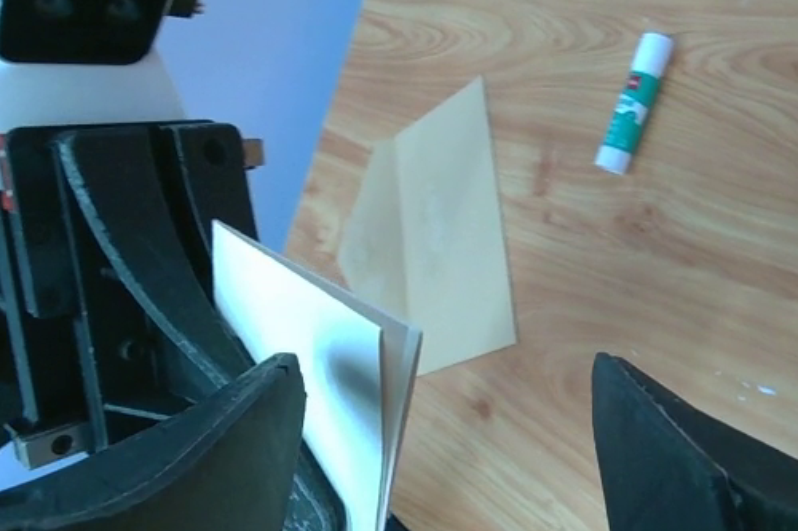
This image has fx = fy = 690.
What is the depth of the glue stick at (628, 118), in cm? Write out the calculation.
True size ~ 8.6 cm
Opposite edges: (609, 171), (661, 34)
Size in the image = sqrt((661 - 609)**2 + (171 - 34)**2) = 147 px
Distance = focal length * true size / size in the image = 690 * 8.6 / 147 = 40.4 cm
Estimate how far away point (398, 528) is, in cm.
52.9
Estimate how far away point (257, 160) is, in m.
0.219
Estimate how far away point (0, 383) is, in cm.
25.7
